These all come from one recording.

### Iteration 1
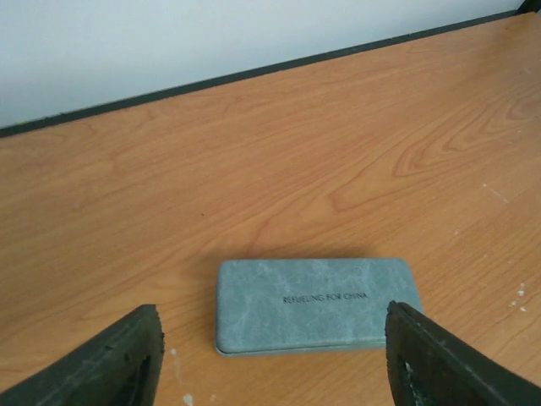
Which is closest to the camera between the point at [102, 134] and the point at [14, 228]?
the point at [14, 228]
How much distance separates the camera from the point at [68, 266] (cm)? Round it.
approximately 26cm
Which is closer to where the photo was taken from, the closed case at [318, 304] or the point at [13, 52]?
the closed case at [318, 304]
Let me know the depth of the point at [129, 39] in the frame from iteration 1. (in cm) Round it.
approximately 35cm
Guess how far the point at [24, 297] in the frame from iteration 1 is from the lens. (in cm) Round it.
approximately 24cm

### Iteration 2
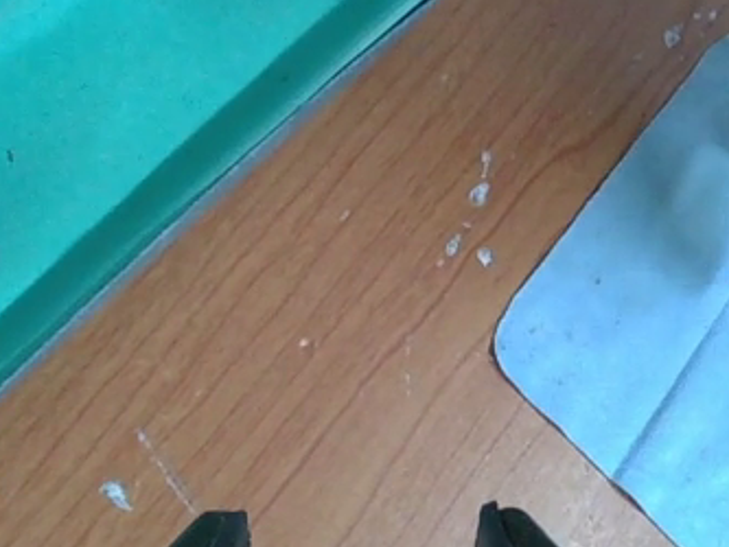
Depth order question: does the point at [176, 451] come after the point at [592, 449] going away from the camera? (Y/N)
N
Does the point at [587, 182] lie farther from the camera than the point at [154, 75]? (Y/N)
Y

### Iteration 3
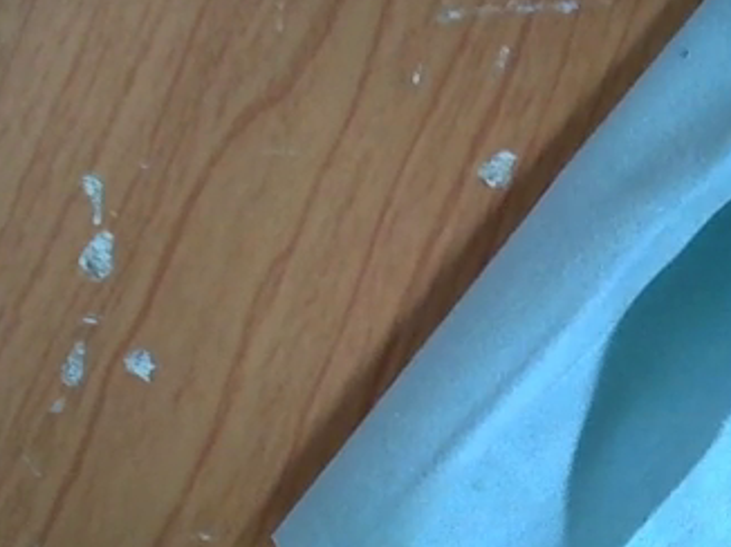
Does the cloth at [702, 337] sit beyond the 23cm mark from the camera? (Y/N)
N
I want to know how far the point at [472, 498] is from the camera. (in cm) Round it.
approximately 12cm

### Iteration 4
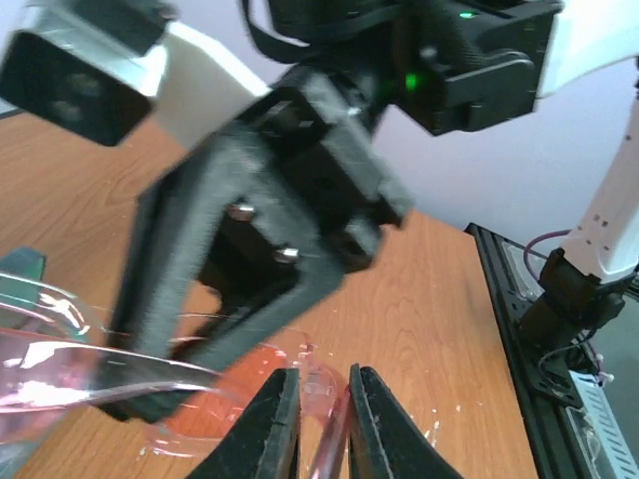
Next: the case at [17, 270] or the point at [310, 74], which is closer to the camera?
the point at [310, 74]
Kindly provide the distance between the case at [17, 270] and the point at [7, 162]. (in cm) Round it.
approximately 28cm
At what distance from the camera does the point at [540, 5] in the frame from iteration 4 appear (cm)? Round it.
approximately 21cm
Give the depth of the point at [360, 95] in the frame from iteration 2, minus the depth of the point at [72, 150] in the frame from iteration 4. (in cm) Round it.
-31cm
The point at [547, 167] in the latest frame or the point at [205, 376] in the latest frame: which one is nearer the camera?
the point at [205, 376] in the latest frame
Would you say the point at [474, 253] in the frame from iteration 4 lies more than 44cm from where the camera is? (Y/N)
Y
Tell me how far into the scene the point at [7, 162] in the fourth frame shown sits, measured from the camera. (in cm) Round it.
approximately 46cm
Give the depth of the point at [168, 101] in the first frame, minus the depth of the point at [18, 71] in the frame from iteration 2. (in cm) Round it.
18cm
